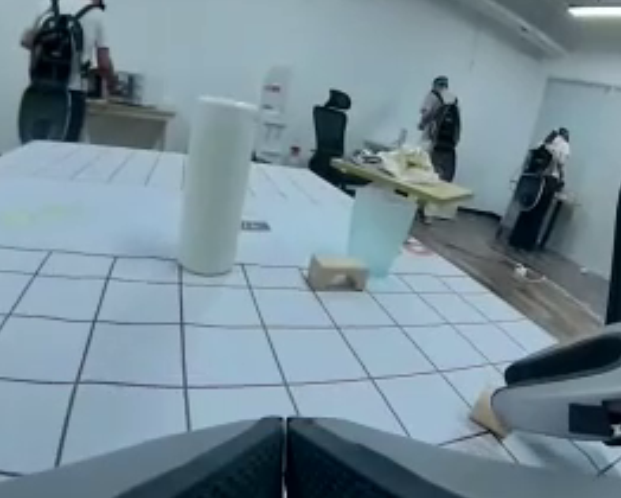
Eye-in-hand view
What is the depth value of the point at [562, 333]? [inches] Looks like 89.1in.
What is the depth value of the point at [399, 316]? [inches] Looks like 14.6in.
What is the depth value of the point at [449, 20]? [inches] Looks like 158.5in.
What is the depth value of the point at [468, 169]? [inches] Looks like 193.7in.
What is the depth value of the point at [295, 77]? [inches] Looks like 143.4in.
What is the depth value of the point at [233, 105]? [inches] Looks like 11.7in.
